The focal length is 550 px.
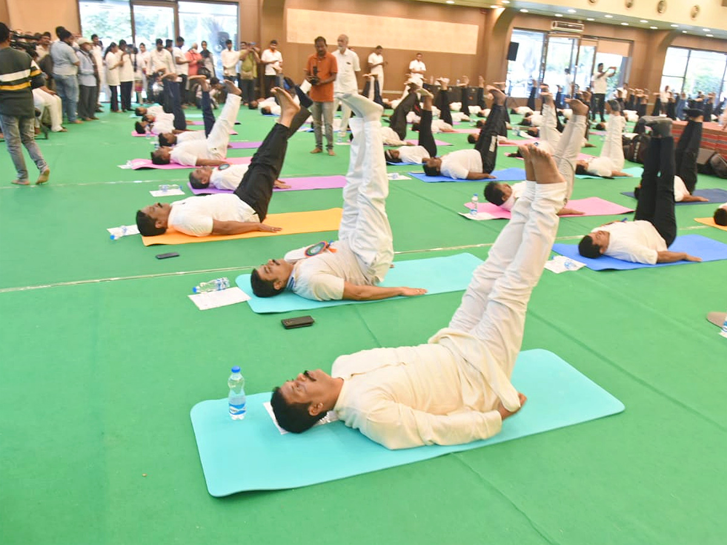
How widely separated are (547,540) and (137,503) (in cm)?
150

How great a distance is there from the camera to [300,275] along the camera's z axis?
374 centimetres

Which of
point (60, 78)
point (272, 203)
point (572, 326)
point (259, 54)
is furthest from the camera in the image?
point (259, 54)

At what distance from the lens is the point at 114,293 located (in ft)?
12.6

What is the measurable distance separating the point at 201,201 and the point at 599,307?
3.45 meters

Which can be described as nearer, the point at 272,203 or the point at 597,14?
the point at 272,203

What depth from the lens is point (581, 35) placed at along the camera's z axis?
67.9ft

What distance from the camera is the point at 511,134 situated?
503 inches

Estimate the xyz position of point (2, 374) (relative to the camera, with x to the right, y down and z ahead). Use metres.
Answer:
(-1.84, 0.52, 2.81)

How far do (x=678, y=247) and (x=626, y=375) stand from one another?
2865 mm

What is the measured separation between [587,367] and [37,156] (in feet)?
20.7

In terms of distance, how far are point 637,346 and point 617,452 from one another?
3.81 ft

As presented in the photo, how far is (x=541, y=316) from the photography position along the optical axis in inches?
148

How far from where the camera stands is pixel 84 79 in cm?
1147

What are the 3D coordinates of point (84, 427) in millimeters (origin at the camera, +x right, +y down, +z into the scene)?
(-1244, 690, 2465)

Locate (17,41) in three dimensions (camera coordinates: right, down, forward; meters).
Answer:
(-5.04, -3.37, 8.06)

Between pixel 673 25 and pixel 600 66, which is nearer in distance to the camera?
pixel 600 66

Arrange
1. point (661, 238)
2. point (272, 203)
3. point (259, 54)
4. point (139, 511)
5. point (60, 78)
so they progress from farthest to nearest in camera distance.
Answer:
point (259, 54) > point (60, 78) > point (272, 203) > point (661, 238) > point (139, 511)

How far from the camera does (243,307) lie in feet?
12.1

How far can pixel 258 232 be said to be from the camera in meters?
5.22

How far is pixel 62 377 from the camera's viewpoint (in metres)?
2.82

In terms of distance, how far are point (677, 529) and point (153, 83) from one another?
1550 centimetres

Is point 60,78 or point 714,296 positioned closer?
point 714,296
